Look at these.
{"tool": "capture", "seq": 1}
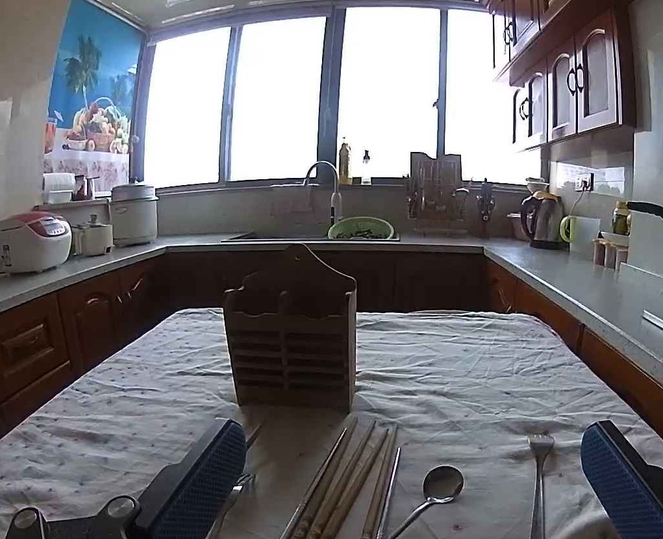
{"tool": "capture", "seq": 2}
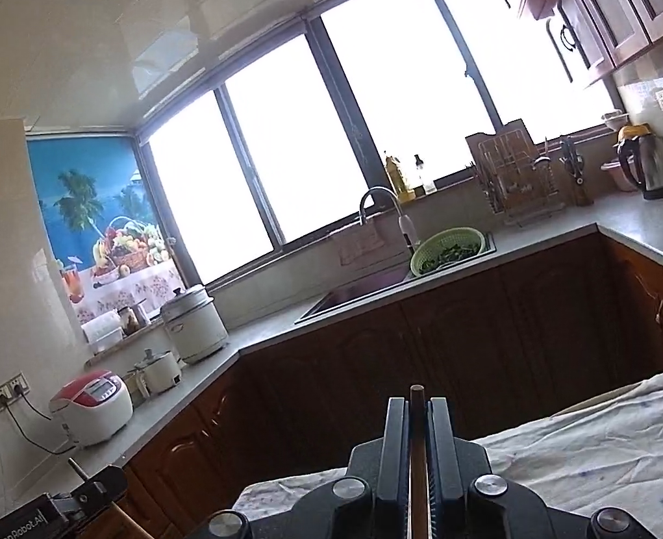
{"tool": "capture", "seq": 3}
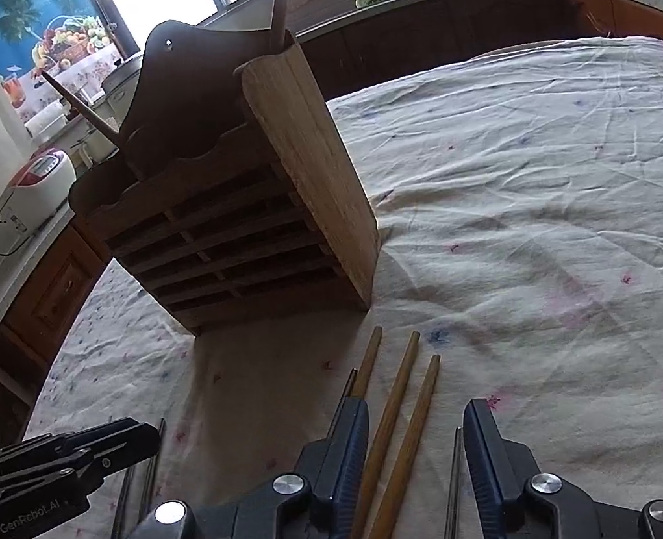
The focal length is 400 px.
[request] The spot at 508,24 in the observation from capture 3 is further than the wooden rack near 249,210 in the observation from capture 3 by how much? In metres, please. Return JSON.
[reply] {"answer_m": 0.808}
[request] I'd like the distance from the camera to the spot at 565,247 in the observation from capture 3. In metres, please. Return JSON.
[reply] {"answer_m": 0.177}
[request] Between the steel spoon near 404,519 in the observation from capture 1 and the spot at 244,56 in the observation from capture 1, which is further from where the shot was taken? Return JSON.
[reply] {"answer": "spot at 244,56 in the observation from capture 1"}
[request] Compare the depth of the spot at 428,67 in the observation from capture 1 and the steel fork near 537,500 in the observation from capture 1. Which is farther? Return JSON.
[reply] {"answer": "spot at 428,67 in the observation from capture 1"}
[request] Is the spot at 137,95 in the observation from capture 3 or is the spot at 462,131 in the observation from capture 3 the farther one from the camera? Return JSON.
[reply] {"answer": "spot at 462,131 in the observation from capture 3"}
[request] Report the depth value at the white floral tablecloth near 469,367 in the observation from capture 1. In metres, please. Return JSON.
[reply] {"answer_m": 0.539}
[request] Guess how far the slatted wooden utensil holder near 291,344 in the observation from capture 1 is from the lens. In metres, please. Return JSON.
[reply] {"answer_m": 0.436}
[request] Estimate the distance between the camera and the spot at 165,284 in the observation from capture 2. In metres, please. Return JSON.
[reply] {"answer_m": 2.282}
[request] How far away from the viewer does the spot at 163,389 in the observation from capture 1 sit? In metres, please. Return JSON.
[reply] {"answer_m": 0.493}
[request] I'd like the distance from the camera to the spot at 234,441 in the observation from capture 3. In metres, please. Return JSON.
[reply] {"answer_m": 0.191}
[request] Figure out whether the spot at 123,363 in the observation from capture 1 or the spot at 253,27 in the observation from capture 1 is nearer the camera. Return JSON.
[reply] {"answer": "spot at 123,363 in the observation from capture 1"}
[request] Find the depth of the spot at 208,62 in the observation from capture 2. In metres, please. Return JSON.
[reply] {"answer_m": 2.086}
